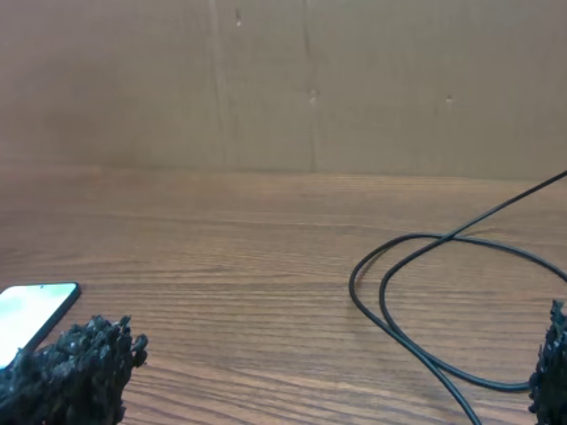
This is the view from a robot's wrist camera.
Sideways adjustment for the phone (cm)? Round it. 29 centimetres to the left
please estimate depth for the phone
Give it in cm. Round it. around 37 centimetres
